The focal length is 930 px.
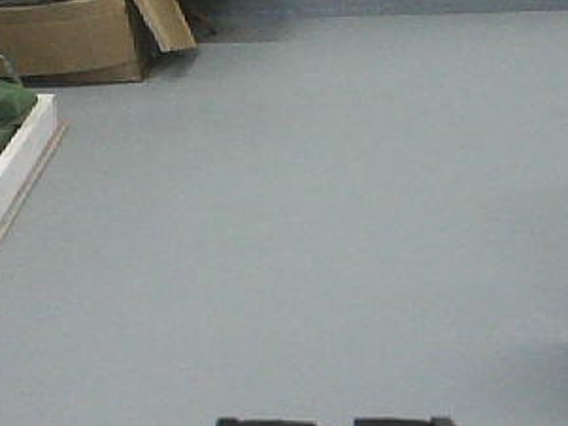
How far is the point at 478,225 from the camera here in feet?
6.332

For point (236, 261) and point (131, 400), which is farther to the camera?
point (236, 261)

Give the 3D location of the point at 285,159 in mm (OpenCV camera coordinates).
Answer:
(5, -128, 2236)

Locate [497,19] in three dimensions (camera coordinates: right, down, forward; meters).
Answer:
(0.694, -0.631, 3.048)

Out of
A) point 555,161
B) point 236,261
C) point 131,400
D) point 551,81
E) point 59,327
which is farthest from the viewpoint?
point 551,81

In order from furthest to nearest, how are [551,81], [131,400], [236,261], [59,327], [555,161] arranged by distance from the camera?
[551,81] > [555,161] > [236,261] > [59,327] > [131,400]

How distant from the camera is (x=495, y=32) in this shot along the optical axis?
9.655 feet

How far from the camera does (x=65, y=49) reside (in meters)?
2.621

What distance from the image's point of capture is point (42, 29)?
258.3 centimetres

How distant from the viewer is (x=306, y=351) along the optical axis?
5.226 feet

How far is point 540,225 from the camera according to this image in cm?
191.9

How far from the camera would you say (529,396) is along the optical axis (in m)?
1.465

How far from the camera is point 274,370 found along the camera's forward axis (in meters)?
1.552

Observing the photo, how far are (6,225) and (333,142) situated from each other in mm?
787

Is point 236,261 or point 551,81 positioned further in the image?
point 551,81

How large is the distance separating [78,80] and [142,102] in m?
0.251

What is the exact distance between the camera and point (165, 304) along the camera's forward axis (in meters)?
1.735

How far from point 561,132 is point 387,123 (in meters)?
0.432

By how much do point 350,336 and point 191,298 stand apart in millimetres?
318

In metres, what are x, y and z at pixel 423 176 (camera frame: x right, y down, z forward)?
(0.319, -0.084, 2.130)

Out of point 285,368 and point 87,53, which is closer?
point 285,368

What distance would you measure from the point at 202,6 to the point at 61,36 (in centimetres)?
67.9

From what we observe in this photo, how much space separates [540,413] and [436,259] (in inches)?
18.23
